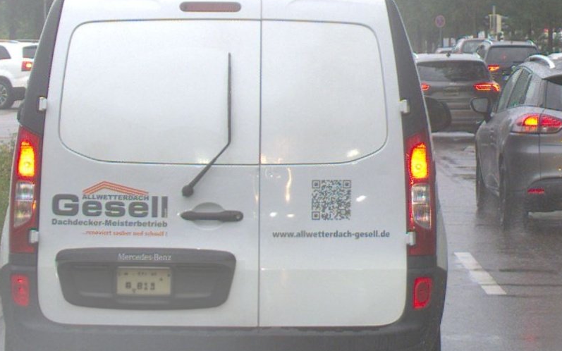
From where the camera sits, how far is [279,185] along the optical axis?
8.88m

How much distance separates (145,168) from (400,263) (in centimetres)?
100

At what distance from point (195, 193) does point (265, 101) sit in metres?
0.42

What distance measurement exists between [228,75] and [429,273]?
1.04 metres

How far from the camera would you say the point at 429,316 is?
29.3 feet

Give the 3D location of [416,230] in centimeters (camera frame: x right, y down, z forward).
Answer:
(50, 20, 892)

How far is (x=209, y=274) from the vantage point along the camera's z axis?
8870mm

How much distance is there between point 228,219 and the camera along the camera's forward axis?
8873 mm

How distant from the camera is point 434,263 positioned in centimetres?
894

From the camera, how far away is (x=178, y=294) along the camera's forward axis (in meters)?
8.87

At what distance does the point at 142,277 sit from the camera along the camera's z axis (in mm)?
8901

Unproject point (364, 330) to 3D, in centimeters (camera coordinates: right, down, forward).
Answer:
(31, 56, 889)

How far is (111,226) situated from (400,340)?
3.76 feet

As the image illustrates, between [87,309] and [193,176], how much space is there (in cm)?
63

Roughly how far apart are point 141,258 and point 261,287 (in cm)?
45

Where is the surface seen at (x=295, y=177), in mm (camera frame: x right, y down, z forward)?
(55, 7, 8874)

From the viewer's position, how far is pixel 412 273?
8.92 metres

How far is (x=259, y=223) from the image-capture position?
889cm
